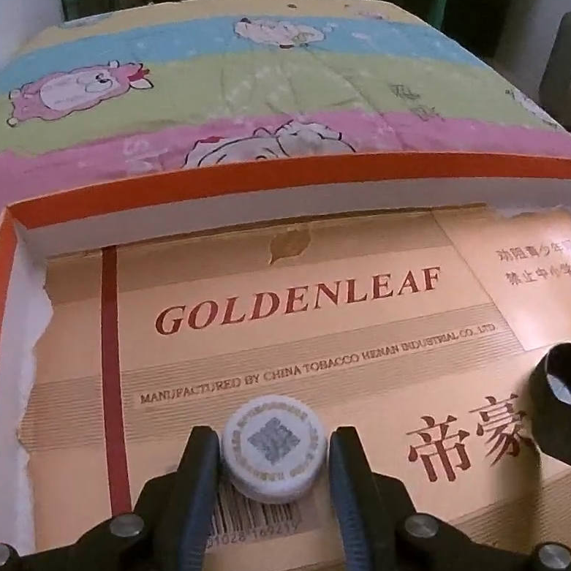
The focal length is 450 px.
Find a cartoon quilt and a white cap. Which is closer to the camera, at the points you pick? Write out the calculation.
Cartoon quilt: pixel (199, 82), depth ~ 28.6 cm
White cap: pixel (273, 441), depth ~ 11.4 cm
Depths: 11.4 < 28.6
Closer to the camera: white cap
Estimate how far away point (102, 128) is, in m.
0.24
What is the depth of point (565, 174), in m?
0.20
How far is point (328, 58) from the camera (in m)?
0.33
